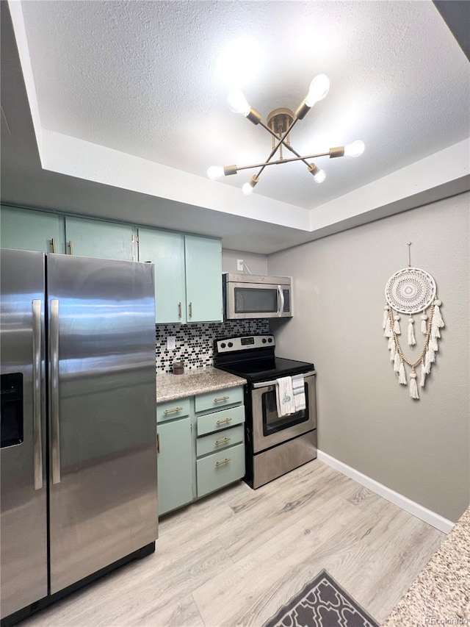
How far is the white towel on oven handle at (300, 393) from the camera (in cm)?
233.4
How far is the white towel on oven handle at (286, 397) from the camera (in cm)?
223.4
